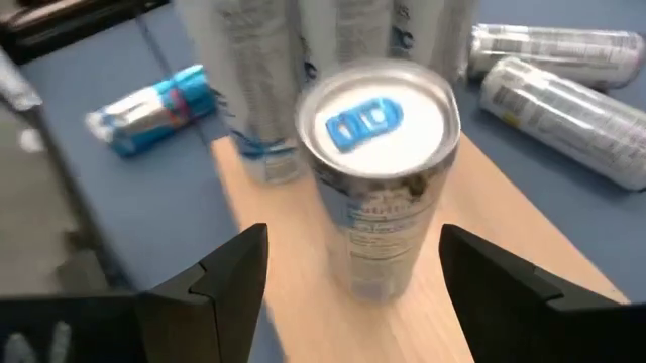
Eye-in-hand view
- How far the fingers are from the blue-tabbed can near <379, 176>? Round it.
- About 3 cm straight-line.
